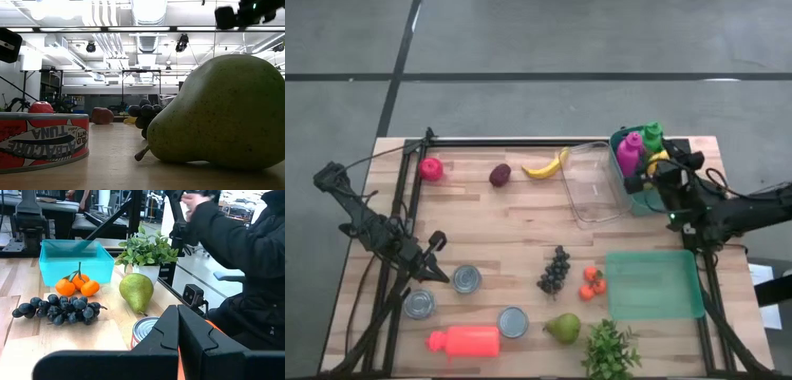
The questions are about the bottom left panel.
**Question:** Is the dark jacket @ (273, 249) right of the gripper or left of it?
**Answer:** right

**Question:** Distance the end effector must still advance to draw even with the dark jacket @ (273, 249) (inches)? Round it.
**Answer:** 13 inches

